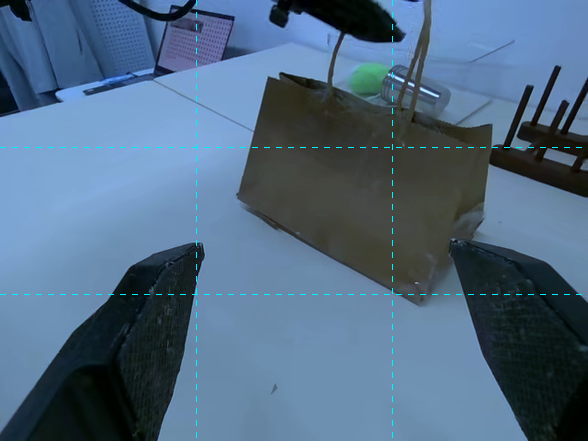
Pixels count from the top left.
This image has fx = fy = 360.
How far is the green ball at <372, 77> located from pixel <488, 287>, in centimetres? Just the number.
57.6
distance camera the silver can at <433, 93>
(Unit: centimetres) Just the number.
52.8
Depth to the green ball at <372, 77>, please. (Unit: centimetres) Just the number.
59.4
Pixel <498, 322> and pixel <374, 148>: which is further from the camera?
pixel <374, 148>
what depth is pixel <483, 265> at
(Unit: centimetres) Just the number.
8.6
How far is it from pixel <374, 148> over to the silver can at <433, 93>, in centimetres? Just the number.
31.8
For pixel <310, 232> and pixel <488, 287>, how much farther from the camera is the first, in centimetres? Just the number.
24.4
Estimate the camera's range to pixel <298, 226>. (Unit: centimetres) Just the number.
33.4
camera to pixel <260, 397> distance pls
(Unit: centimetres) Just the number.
21.9
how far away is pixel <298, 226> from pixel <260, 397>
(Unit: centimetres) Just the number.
15.6
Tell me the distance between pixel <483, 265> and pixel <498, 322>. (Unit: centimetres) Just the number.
1.4
